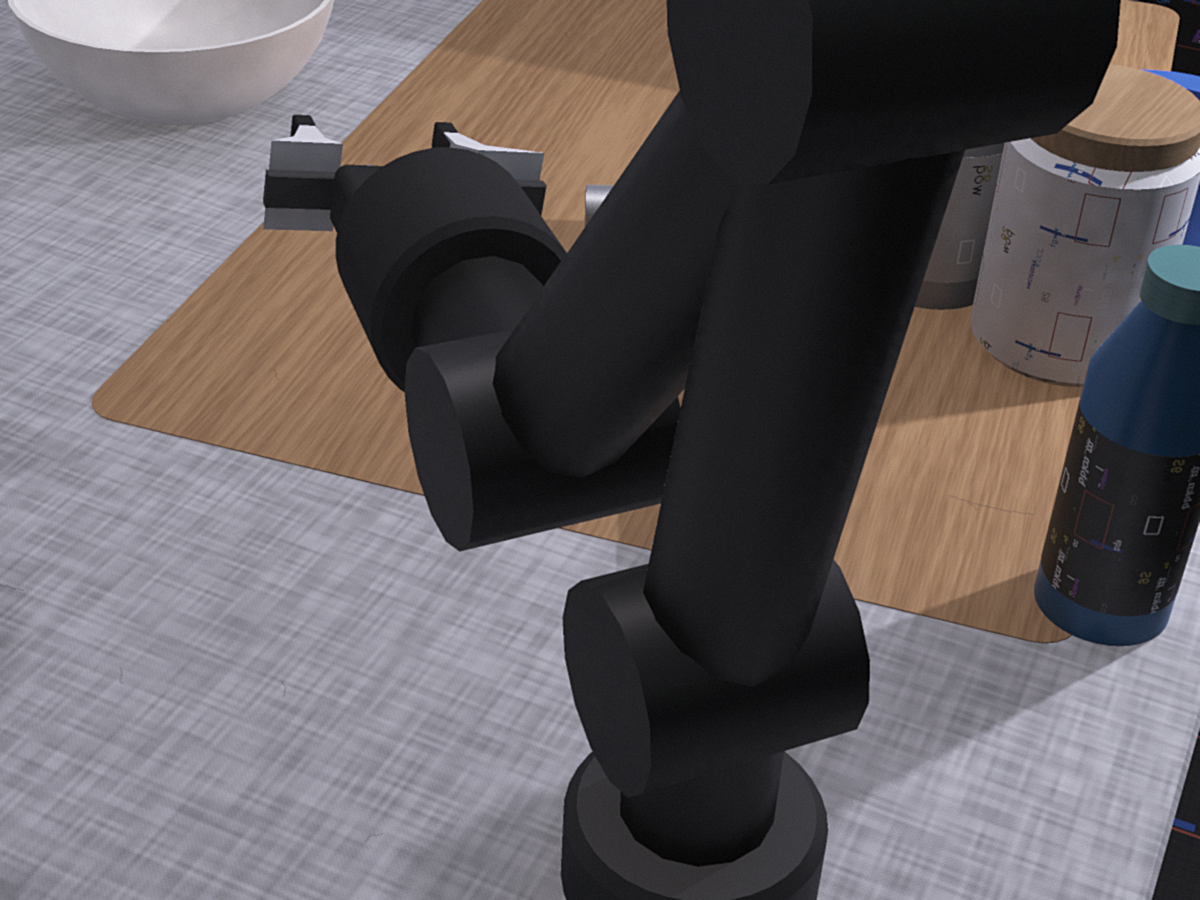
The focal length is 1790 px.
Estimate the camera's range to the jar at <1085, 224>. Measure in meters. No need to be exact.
It's 0.75 metres away.
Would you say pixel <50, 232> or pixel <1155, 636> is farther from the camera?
Pixel <50, 232> is deeper.
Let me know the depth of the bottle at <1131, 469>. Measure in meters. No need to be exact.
I'd estimate 0.62 metres.
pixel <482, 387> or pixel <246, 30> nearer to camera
pixel <482, 387>
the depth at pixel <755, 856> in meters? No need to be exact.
It's about 0.53 metres away.
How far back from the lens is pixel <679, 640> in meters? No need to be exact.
Around 0.47 metres.
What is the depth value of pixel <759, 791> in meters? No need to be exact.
It's 0.52 metres away.
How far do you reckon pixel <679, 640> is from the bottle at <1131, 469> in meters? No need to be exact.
Close to 0.22 metres.
